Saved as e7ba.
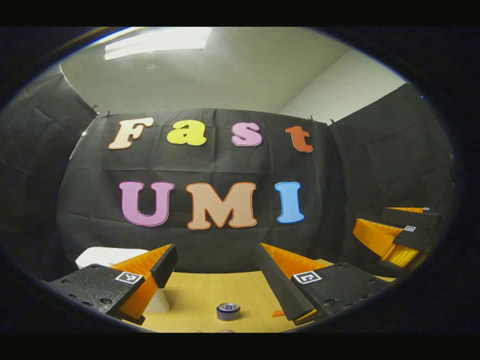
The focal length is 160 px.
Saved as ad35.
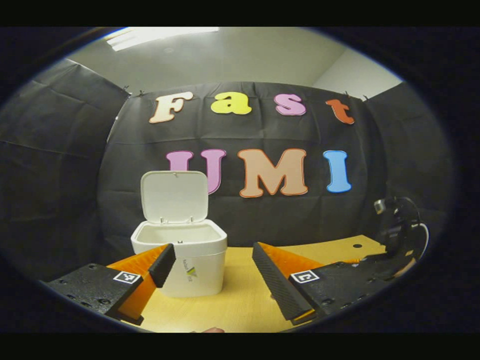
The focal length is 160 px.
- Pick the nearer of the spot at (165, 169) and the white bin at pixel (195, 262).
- the white bin at pixel (195, 262)
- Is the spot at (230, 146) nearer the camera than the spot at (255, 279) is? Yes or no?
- no
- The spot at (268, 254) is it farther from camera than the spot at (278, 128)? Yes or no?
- no
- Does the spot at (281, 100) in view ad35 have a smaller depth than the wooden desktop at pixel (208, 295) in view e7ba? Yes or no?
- no
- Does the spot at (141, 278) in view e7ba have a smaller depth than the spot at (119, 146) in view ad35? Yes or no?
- yes
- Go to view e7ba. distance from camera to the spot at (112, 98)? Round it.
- 155 centimeters
